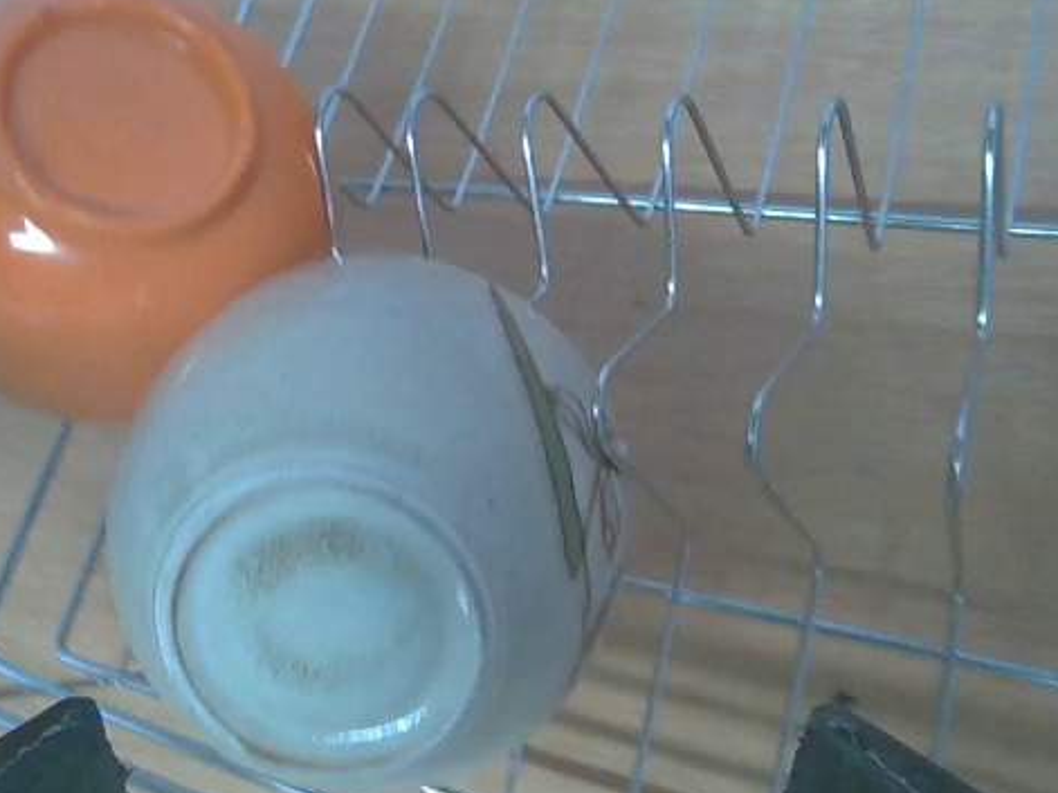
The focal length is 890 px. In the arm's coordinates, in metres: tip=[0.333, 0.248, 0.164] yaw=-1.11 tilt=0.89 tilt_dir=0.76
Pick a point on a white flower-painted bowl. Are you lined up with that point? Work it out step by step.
White flower-painted bowl: pixel (367, 513)
Spot straight below the gripper: (661, 780)
Offset right in the image ≈ -0.027 m
Offset up in the image ≈ 0.039 m
Image right, in the arm's axes = (cos(yaw), sin(yaw)) = (cos(-1.11), sin(-1.11)) = (0.445, -0.896)
Image up, in the arm's axes = (-sin(yaw), cos(yaw)) = (0.896, 0.445)
Move = offset right · image right + offset up · image up = -0.027 · (0.445, -0.896) + 0.039 · (0.896, 0.445) = (0.023, 0.042) m
New position = tip + move = (0.333, 0.248) + (0.023, 0.042) = (0.356, 0.290) m
Distance to move = √(0.023² + 0.042²) = 0.048 m
Lined up (within 0.02 m)? 0.048 ≥ 0.02, so no
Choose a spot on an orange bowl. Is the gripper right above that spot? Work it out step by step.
Orange bowl: pixel (97, 176)
Spot straight below the gripper: (661, 780)
Offset right in the image ≈ -0.094 m
Offset up in the image ≈ 0.121 m
Image right, in the arm's axes = (cos(yaw), sin(yaw)) = (cos(-1.11), sin(-1.11)) = (0.445, -0.896)
Image up, in the arm's axes = (-sin(yaw), cos(yaw)) = (0.896, 0.445)
Move = offset right · image right + offset up · image up = -0.094 · (0.445, -0.896) + 0.121 · (0.896, 0.445) = (0.067, 0.138) m
New position = tip + move = (0.333, 0.248) + (0.067, 0.138) = (0.400, 0.386) m
Distance to move = √(0.067² + 0.138²) = 0.153 m
Lined up (within 0.02 m)? 0.153 ≥ 0.02, so no
